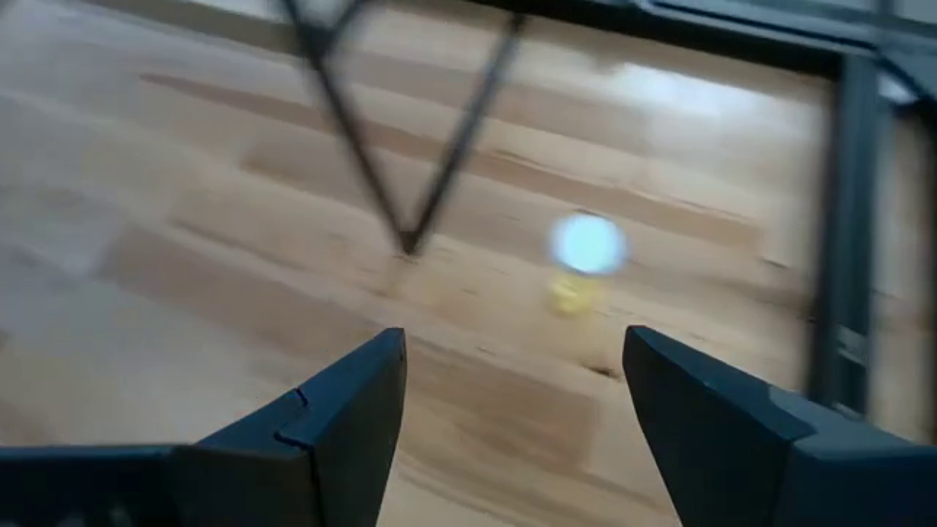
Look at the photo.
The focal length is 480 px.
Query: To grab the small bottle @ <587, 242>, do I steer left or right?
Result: right
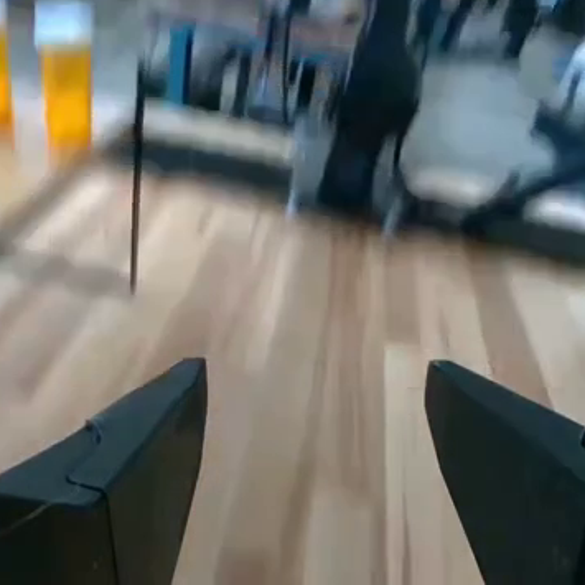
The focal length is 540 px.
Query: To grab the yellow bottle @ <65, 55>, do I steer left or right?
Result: left
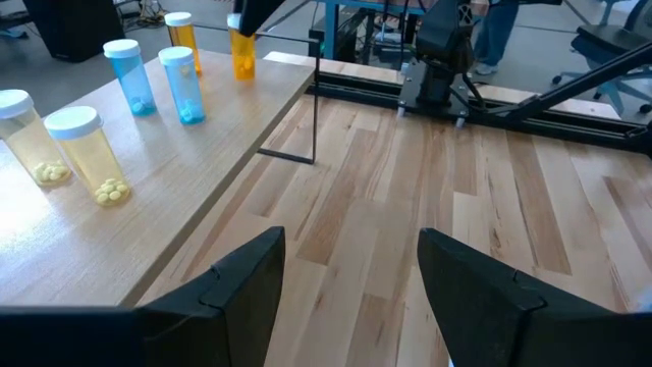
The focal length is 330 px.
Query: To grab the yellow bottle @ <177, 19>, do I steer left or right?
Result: left
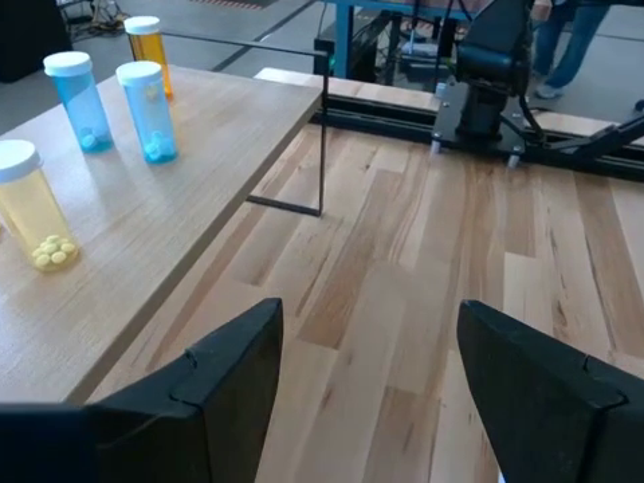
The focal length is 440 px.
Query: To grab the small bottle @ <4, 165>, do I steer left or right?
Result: left
